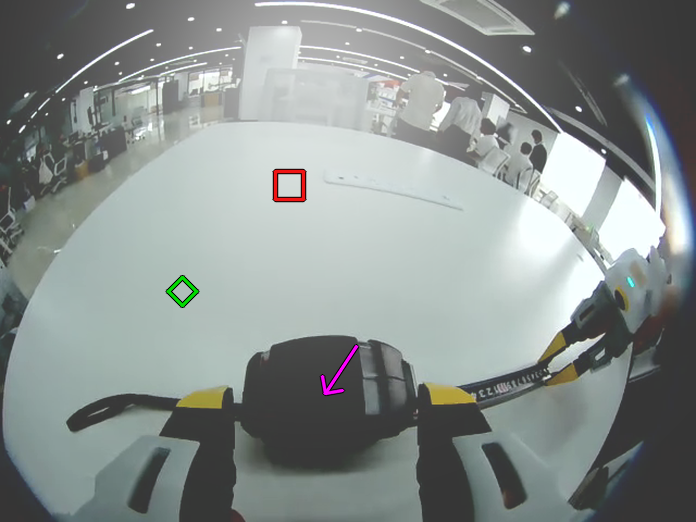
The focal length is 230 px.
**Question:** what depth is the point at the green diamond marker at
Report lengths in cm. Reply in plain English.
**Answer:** The point at the green diamond marker sits about 17.6 centimetres away.

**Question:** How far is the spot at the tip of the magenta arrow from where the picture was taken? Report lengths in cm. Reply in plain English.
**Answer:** Roughly 6.9 centimetres from the viewpoint.

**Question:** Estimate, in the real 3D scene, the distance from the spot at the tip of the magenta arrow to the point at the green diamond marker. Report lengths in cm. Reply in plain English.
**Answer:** Approximately 17.4 centimetres.

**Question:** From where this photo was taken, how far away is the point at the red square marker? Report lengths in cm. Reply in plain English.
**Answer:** 32.9 centimetres or so.

